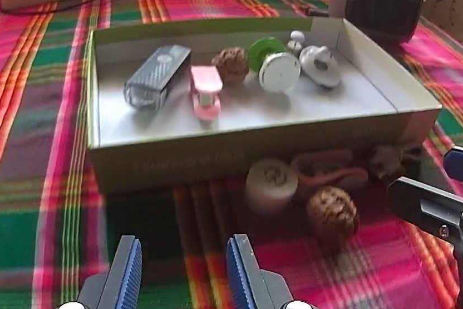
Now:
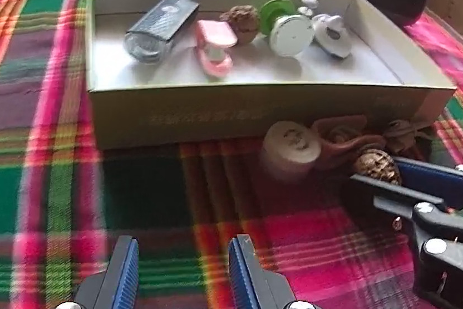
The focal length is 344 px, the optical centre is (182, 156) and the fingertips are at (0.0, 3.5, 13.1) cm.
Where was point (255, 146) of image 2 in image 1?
[241, 184]
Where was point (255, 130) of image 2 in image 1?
[241, 169]
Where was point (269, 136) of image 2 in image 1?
[251, 175]
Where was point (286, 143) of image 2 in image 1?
[266, 180]
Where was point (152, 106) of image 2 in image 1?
[149, 152]
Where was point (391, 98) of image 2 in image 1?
[370, 127]
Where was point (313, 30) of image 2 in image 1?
[300, 65]
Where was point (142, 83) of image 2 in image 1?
[141, 130]
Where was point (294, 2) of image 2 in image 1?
[282, 38]
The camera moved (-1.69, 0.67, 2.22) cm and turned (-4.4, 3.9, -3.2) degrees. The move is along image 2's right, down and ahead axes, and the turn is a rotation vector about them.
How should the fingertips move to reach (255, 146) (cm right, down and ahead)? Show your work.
Match in image 1: (241, 184)
Lens distortion: small
Without the rotation = (241, 184) rotated by (4.4, -3.9, 3.2) degrees = (216, 160)
Disparity in x = 216 − 255 = -39 px
Pixels from centre = 216 − 182 = 34 px
Depth = (focal length × move right − pixels from centre × move ahead) / disparity = (344 × (-1.69) − 34 × 2.22) / (-39) = (-581.36 − 75.48) / (-39) = -656.84 / (-39) = 16.8 cm
Right of the camera = (x − centre x) × depth / focal length = (255 − 182) × 16.8 / 344 = 3.6 cm
Down from the camera = (y − centre y) × depth / focal length = (146 − 156) × 16.8 / 344 = -0.5 cm
From the fingertips = (right, down, depth) − fingertips = (3.6, -0.5, 16.8) − (0.0, 3.5, 13.1) = (3.6, -4.0, 3.7) cm
Would the fingertips close on that exact spot? no
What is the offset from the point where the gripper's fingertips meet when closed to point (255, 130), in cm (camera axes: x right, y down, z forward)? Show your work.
Match in image 1: (241, 169)
Lens distortion: small
Without the rotation = (241, 169) rotated by (4.4, -3.9, 3.2) degrees = (217, 145)
Disparity in x = 217 − 255 = -38 px
Pixels from centre = 217 − 182 = 35 px
Depth = (focal length × move right − pixels from centre × move ahead) / disparity = (344 × (-1.69) − 35 × 2.22) / (-38) = (-581.36 − 77.7) / (-38) = -659.06 / (-38) = 17.3 cm
Right of the camera = (x − centre x) × depth / focal length = (255 − 182) × 17.3 / 344 = 3.7 cm
Down from the camera = (y − centre y) × depth / focal length = (130 − 156) × 17.3 / 344 = -1.3 cm
From the fingertips = (right, down, depth) − fingertips = (3.7, -1.3, 17.3) − (0.0, 3.5, 13.1) = (3.7, -4.8, 4.2) cm
Would the fingertips close on that exact spot? no
